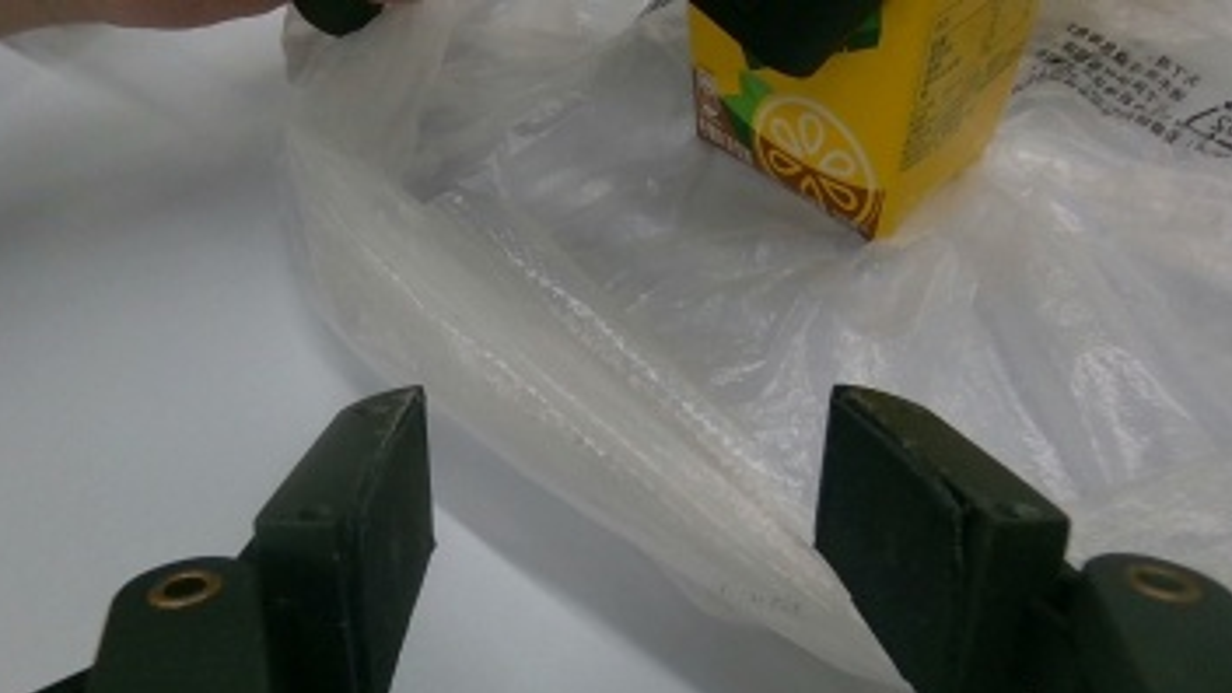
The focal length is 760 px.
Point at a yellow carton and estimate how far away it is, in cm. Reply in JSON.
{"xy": [859, 127], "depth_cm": 16.0}
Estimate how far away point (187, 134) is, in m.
0.27
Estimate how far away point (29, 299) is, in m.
0.24
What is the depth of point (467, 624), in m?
0.16
